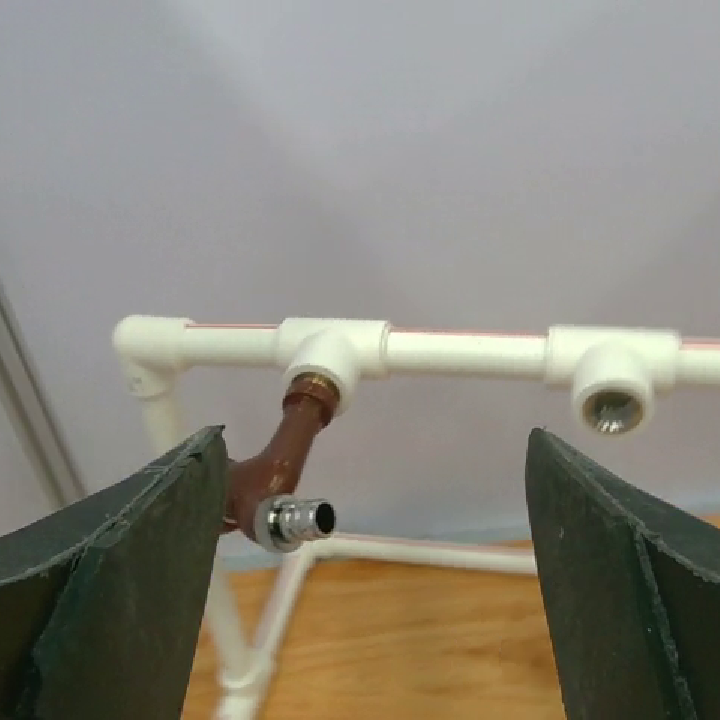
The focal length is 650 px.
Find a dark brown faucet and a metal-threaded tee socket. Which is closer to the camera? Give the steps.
Dark brown faucet: pixel (261, 476), depth ≈ 28.3 cm
Metal-threaded tee socket: pixel (293, 521), depth ≈ 25.1 cm
Depths: 25.1 < 28.3
Closer: metal-threaded tee socket
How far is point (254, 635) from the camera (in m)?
0.66
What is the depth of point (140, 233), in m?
0.56
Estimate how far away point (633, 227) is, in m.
0.59
